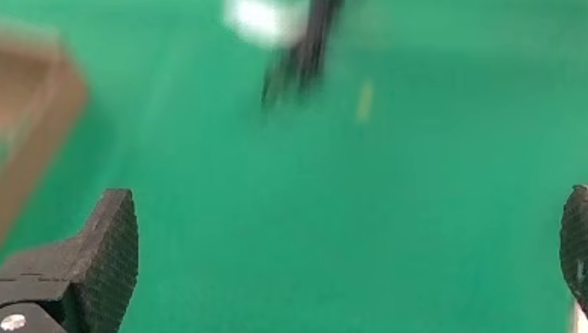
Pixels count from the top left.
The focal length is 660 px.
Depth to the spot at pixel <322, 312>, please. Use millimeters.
Around 400 mm.
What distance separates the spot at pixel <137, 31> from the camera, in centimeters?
The depth is 55.3 cm.
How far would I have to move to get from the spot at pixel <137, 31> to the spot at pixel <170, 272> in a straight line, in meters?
Estimated: 0.226 m.
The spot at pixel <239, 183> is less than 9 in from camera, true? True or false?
False
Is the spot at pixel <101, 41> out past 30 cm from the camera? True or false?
True
